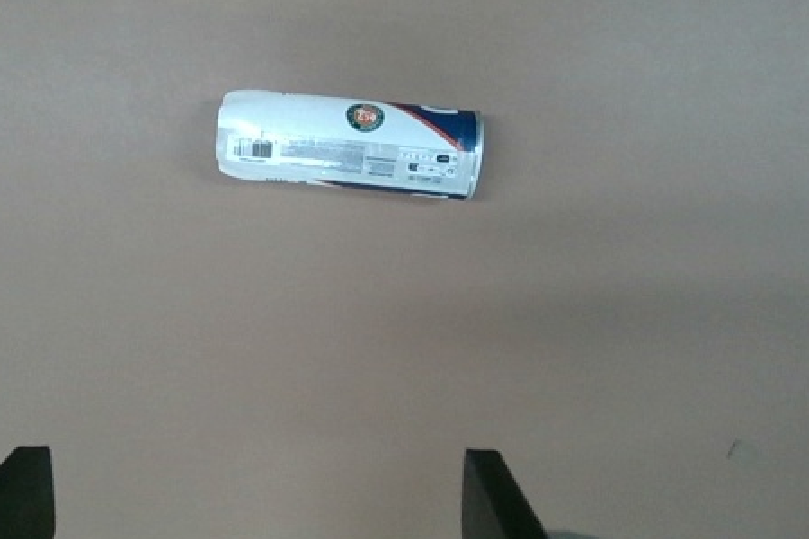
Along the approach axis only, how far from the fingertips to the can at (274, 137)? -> 398 millimeters.
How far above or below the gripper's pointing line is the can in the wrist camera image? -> 98 millimeters up.
